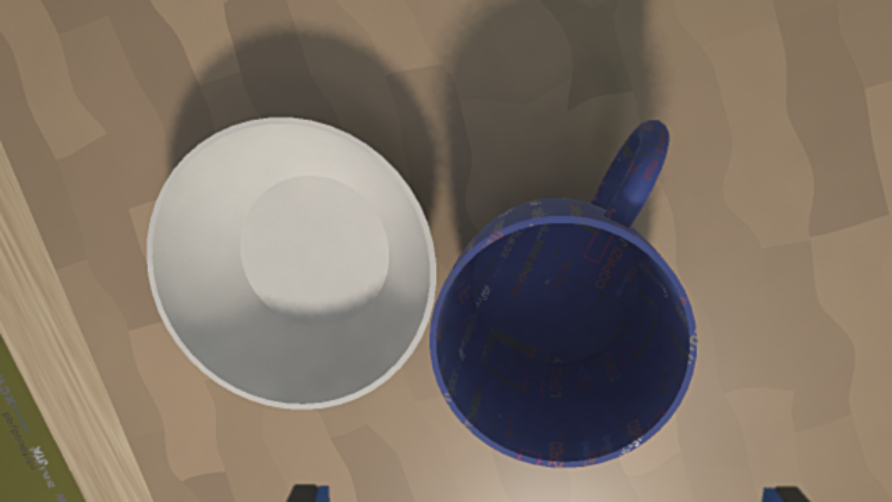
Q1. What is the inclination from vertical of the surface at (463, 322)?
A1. 5 deg

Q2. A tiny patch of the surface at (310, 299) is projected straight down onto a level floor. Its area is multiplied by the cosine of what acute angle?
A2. 0 deg

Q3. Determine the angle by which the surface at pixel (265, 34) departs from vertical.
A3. 90 deg

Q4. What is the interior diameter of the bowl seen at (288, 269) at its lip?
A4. 11.9 centimeters

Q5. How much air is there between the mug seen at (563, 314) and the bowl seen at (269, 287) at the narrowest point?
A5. 0.6 centimeters

